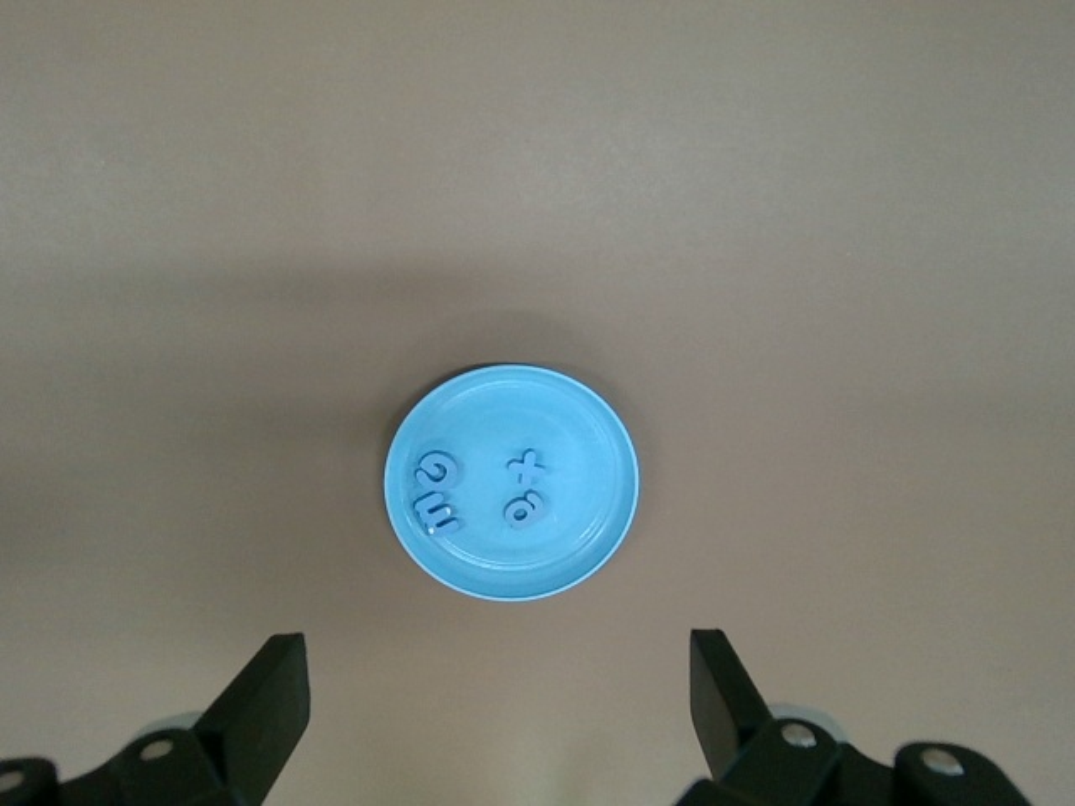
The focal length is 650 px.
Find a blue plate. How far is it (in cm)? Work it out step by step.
Pixel: (513, 465)
Endpoints: (425, 569), (598, 396)
Size in the image = √((598 - 425)² + (569 - 396)²) = 245 px
Real size ≈ 19.7 cm
Distance from the camera = focal length · real size / size in the image = 650 · 19.7 / 245 = 52.3 cm
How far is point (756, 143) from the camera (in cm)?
47.0
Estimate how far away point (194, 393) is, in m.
0.50
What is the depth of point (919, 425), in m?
0.54
